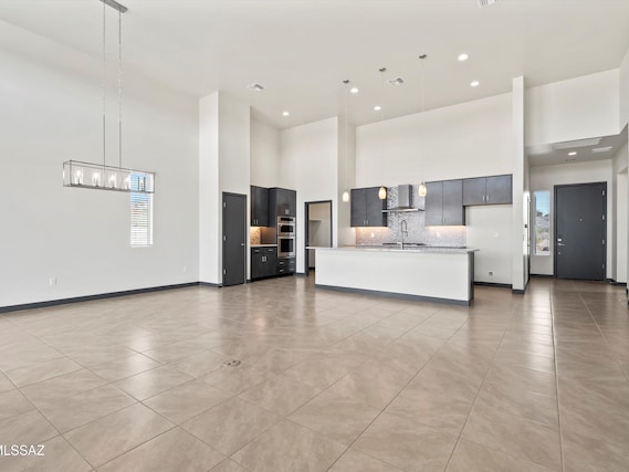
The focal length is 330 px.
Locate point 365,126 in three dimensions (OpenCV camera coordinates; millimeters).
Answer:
(1498, -3255, 9949)

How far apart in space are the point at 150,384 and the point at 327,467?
1.70 m

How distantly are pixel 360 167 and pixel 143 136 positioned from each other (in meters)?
5.89

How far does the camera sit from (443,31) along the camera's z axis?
5.37m

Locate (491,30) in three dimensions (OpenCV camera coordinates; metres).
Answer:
(2.78, -3.24, 5.35)

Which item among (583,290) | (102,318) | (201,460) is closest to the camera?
(201,460)

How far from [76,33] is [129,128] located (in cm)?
171

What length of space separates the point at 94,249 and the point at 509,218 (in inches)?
343

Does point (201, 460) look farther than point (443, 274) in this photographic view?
No

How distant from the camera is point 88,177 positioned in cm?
590

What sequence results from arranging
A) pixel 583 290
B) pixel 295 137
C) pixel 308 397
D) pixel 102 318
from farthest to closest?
pixel 295 137 > pixel 583 290 > pixel 102 318 > pixel 308 397

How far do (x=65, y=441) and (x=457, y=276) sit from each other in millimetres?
5541

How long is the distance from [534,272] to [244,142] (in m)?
8.83

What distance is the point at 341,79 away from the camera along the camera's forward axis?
23.1 feet

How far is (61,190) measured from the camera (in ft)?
18.1

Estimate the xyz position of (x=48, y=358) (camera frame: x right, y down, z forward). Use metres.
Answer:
(-2.67, 1.23, 3.23)

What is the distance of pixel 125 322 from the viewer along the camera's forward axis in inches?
181

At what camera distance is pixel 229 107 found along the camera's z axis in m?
7.86

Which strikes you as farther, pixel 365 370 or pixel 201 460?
pixel 365 370

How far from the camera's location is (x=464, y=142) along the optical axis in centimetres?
828

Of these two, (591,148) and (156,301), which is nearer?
(156,301)

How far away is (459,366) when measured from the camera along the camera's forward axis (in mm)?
3151

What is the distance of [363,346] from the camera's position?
366cm
